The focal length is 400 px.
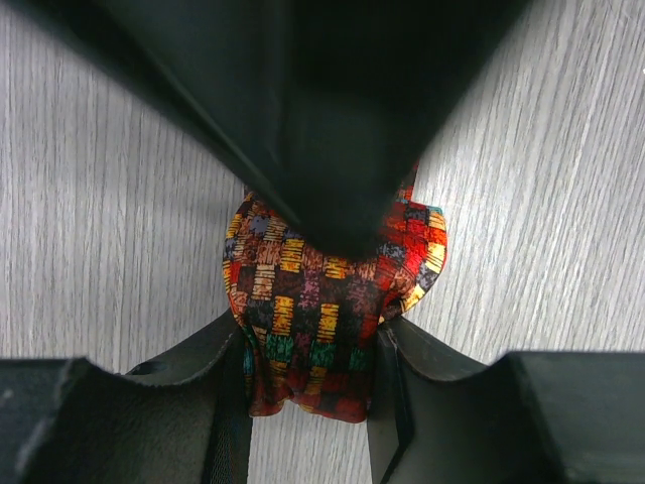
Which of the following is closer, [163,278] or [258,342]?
[258,342]

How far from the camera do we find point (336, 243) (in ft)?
0.30

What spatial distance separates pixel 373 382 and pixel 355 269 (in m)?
0.03

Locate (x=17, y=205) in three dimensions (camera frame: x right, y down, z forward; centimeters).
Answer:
(-12.0, -1.5, 15.3)

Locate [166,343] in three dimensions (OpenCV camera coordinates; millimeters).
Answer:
(-64, 41, 161)

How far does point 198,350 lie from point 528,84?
0.14 meters

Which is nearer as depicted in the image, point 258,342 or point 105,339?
point 258,342

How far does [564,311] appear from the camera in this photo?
0.16 meters

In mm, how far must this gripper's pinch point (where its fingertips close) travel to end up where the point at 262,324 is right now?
49

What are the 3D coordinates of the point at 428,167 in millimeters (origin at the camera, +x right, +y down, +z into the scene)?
(40, -29, 148)

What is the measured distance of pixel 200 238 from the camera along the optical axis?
0.15m

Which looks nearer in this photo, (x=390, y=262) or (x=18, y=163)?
(x=390, y=262)

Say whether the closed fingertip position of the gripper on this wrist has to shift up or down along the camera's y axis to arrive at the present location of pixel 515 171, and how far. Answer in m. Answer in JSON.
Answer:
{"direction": "up", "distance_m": 0.045}

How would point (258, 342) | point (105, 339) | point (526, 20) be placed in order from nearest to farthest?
point (258, 342)
point (526, 20)
point (105, 339)

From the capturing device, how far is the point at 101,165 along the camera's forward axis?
0.15 metres

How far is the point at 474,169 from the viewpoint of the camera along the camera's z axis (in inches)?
5.82

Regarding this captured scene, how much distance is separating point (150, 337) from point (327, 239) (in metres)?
0.11

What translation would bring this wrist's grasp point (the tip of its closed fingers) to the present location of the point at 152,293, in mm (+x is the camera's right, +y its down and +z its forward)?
(-65, 2, 8)

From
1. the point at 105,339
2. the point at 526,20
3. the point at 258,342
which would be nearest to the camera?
the point at 258,342

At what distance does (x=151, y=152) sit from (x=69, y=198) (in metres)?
0.04

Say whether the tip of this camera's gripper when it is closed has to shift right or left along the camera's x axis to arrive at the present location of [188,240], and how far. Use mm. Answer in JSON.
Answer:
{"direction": "left", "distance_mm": 49}

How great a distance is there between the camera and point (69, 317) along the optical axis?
16.0 centimetres

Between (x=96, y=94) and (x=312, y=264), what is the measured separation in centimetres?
11.1

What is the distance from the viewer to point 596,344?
15.8cm

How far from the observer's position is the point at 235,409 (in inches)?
3.40

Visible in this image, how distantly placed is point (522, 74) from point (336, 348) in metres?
0.12

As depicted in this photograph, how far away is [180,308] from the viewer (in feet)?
0.52
